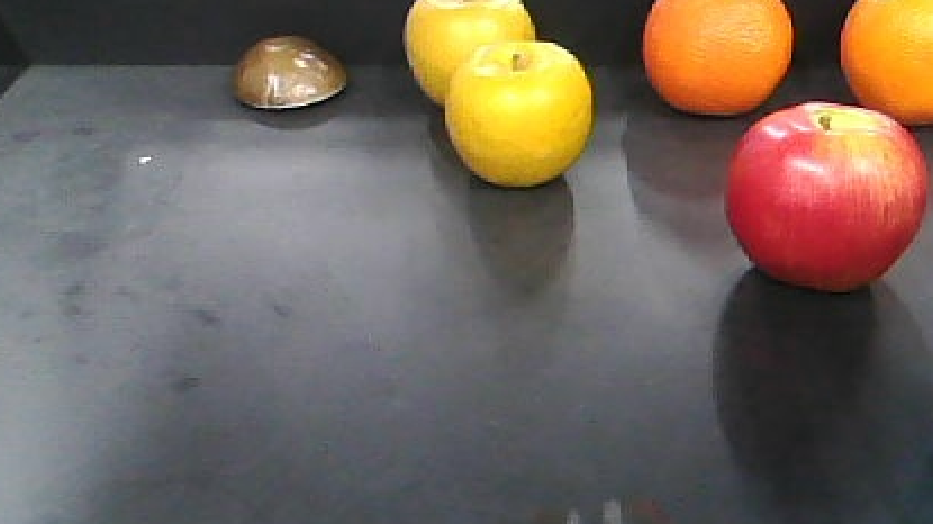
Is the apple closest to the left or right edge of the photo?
Right.
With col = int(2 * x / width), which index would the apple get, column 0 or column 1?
Column 1.
